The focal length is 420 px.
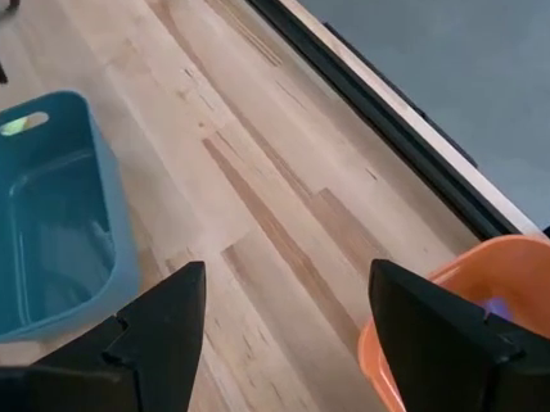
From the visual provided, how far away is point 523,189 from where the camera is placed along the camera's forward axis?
1.252 meters

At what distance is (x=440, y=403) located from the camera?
0.075 m

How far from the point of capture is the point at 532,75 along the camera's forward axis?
140.9 centimetres

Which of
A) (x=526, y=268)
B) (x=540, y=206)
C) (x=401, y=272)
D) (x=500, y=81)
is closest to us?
(x=401, y=272)

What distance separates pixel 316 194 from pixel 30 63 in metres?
0.398

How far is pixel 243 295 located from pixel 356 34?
1441 millimetres

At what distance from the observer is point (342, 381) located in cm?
32.1

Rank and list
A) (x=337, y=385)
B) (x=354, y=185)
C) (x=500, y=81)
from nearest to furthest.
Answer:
(x=337, y=385)
(x=354, y=185)
(x=500, y=81)

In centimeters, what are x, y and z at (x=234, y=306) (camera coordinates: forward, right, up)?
(35.3, -3.5, -8.5)

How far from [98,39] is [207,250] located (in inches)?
12.53

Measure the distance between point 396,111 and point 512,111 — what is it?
1183mm

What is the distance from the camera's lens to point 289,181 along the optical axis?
1.290 ft

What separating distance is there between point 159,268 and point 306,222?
0.457 ft

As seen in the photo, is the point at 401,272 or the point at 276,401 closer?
the point at 401,272

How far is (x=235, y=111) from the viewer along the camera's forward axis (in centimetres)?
43.3

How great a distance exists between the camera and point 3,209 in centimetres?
40.0

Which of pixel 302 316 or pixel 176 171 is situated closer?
pixel 302 316

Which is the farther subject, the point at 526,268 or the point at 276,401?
the point at 276,401

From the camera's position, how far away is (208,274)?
0.367m

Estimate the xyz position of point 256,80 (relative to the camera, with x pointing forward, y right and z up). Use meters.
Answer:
(0.445, -0.020, 0.135)

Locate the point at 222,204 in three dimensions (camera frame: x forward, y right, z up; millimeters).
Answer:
(391, -50, 1)

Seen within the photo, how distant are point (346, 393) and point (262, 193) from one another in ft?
0.602

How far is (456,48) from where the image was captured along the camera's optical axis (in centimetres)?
148.6
